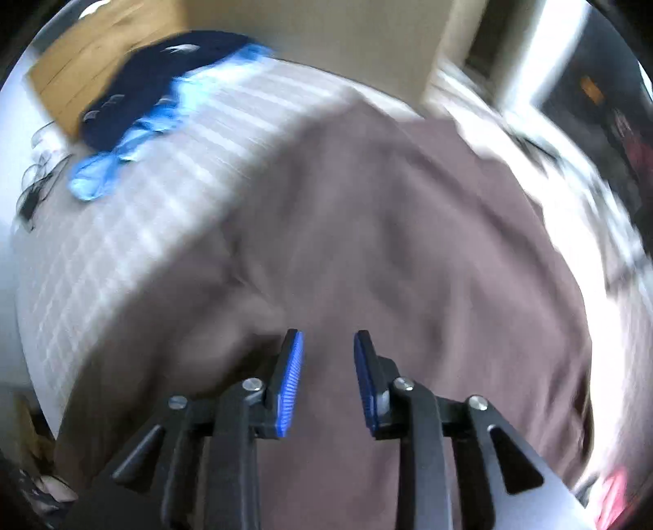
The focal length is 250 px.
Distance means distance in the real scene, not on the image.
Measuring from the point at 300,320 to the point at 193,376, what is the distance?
0.268 ft

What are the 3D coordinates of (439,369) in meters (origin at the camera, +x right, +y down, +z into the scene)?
(0.072, 0.060, 0.138)

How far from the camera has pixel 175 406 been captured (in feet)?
0.213

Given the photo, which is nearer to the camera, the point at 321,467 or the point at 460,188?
the point at 321,467

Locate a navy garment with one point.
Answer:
(163, 85)

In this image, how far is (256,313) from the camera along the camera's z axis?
149 mm

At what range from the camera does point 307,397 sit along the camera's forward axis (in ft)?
0.445

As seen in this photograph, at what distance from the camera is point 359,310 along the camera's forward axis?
15.0 cm

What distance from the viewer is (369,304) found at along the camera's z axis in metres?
0.150

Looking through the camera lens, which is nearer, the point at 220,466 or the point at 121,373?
the point at 220,466

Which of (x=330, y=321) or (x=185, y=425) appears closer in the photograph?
(x=185, y=425)

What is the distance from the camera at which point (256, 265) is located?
16.0cm

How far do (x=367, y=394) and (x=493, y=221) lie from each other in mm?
170

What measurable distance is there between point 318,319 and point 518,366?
0.503 ft

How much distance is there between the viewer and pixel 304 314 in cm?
15.0

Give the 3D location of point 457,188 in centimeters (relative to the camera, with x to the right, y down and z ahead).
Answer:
(10.6, -6.8, 17.2)

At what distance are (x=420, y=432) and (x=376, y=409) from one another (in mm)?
19

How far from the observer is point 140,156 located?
226 mm
